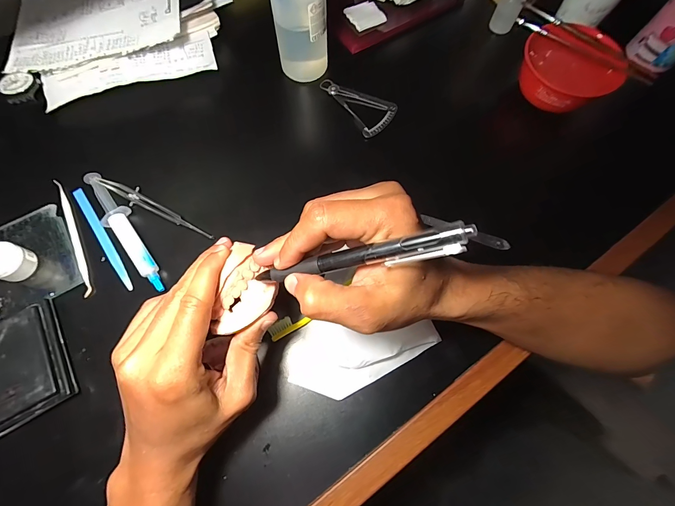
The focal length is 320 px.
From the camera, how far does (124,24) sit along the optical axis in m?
0.388

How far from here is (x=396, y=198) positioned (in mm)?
176

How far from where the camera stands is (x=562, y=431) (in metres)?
0.363

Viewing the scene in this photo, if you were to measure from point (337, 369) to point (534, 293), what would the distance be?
0.580 feet

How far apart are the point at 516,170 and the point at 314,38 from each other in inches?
16.66

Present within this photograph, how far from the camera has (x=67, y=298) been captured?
30.9 centimetres

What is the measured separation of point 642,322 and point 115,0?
2.156ft

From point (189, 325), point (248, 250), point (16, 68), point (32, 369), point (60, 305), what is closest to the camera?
point (189, 325)

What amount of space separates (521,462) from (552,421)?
0.225 feet

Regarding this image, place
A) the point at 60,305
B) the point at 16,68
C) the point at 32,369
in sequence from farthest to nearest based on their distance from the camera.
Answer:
the point at 16,68, the point at 60,305, the point at 32,369

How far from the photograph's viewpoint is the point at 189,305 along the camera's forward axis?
0.635 ft

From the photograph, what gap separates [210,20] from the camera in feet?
1.369

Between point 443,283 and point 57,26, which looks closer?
point 443,283

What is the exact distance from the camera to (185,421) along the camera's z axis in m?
0.192

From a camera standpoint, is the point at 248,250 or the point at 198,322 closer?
the point at 198,322

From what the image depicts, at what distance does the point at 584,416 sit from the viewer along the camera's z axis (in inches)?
13.38

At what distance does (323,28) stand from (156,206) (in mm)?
273

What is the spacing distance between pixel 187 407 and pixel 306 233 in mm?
126

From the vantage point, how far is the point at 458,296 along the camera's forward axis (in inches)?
8.44

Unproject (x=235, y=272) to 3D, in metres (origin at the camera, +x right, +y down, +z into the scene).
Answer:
(-0.071, 0.013, 0.219)

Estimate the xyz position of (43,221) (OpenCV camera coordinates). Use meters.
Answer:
(-0.312, -0.034, 0.335)

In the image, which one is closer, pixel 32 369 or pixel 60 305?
pixel 32 369

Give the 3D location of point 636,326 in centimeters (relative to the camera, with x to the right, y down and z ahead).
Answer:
(22.7, 5.6, 24.1)
